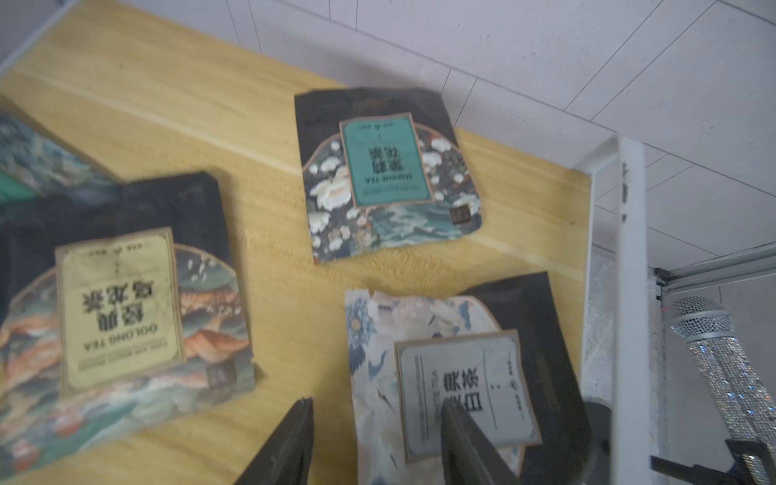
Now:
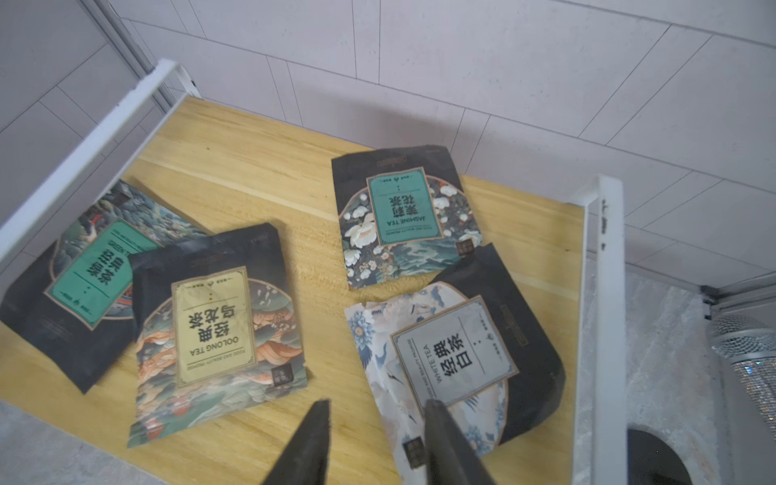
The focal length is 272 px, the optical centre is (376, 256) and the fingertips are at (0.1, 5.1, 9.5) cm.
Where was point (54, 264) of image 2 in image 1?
out of view
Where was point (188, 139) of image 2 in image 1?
[91, 51]
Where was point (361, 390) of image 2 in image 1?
[328, 392]
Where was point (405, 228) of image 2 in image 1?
[387, 188]
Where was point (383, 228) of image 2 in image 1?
[360, 186]
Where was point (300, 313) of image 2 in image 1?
[248, 292]
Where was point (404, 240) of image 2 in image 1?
[386, 202]
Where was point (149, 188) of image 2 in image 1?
[28, 114]
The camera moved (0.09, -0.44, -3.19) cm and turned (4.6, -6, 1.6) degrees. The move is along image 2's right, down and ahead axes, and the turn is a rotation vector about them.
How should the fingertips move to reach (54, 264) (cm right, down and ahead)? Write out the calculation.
Match in image 1: out of view, so can't triangulate
Depth ≈ 14.8 cm
Right of the camera = (x − centre x) × depth ÷ focal length = (54 − 376) × 14.8 ÷ 272 = -17.5 cm
Down from the camera = (y − centre y) × depth ÷ focal length = (264 − 256) × 14.8 ÷ 272 = 0.4 cm
Offset = (right, down, depth) − fingertips = (-17.5, 0.4, 14.8) − (0.1, 5.1, 9.5) = (-17.6, -4.7, 5.3) cm
Would closing now pinch that exact spot? no
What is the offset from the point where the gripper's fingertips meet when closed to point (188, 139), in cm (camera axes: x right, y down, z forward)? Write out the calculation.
Match in image 1: (91, 51)
Lens distortion: small
Without the rotation = (91, 51) rotated by (-4.6, 6, -1.6) degrees = (152, 106)
Disparity in x = 152 − 188 = -36 px
Pixels from centre = 152 − 376 = -224 px
Depth = (focal length × move right − pixels from centre × move ahead) ÷ disparity = (272 × 0.09 − (-224) × (-3.19)) ÷ (-36) = (24.48 − 714.56) ÷ (-36) = -690.08 ÷ (-36) = 19.2 cm
Right of the camera ≈ -13.3 cm
Down from the camera ≈ -7.7 cm
Offset = (right, down, depth) − fingertips = (-13.3, -7.7, 19.2) − (0.1, 5.1, 9.5) = (-13.4, -12.8, 9.7) cm
Would closing now pinch that exact spot? no
